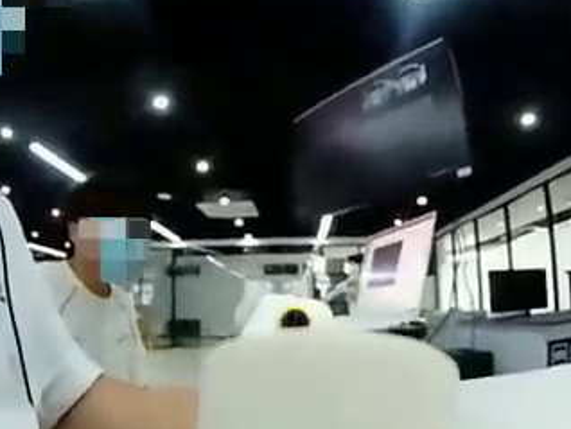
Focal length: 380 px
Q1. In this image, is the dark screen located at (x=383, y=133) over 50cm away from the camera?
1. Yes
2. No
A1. 1.

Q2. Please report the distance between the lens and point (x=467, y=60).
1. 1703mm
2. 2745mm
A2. 2.

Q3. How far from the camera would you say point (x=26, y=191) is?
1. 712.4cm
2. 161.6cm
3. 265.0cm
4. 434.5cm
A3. 4.

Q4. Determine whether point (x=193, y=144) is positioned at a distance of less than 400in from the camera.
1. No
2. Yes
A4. 2.

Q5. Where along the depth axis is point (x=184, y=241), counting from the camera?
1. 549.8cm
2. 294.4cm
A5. 1.

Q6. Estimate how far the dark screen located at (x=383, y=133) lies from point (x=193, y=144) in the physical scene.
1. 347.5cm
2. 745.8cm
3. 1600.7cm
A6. 1.

